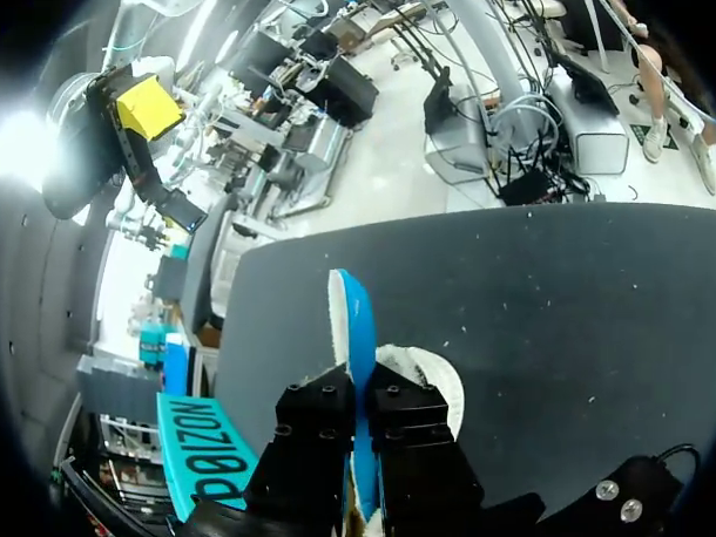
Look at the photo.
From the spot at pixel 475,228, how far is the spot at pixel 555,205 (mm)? about 70 millimeters
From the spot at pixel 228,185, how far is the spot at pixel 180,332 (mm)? about 2390 millimeters
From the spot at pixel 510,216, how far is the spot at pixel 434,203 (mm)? about 1033 millimeters
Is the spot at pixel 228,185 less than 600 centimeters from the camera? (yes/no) yes
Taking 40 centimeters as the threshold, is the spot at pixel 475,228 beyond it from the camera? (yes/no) no
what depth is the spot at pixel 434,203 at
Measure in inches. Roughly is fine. about 44 inches
